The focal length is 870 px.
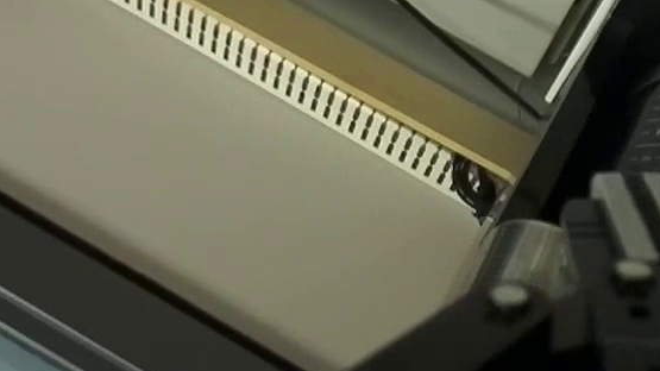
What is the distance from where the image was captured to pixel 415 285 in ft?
2.370

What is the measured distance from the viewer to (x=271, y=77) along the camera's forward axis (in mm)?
793

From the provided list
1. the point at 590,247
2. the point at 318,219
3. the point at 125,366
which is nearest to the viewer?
the point at 590,247

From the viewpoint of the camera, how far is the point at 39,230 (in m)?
0.700

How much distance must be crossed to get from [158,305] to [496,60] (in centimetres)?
38.1

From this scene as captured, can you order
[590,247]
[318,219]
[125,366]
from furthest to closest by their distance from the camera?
[318,219] > [125,366] > [590,247]

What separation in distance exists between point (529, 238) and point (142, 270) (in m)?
0.427

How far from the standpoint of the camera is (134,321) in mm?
670

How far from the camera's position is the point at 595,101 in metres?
0.447

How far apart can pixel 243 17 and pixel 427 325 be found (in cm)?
68.3

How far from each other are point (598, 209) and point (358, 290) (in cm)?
56.7

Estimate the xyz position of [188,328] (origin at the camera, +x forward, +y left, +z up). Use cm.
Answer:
(67.4, 10.1, -10.5)

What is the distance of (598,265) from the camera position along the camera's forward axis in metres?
0.134

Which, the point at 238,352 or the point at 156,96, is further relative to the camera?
the point at 156,96

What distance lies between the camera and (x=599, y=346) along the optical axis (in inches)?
4.19

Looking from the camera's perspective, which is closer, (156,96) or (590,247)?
(590,247)

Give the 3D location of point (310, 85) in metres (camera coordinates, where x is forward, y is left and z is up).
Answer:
(0.773, 0.015, 0.088)

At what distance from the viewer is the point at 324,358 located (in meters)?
0.681

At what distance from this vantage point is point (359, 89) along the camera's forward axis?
29.44 inches

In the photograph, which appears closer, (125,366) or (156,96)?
(125,366)

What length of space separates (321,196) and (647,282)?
639 millimetres

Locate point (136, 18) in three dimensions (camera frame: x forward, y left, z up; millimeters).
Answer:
(841, 175, 155)

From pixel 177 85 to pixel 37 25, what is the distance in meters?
0.135
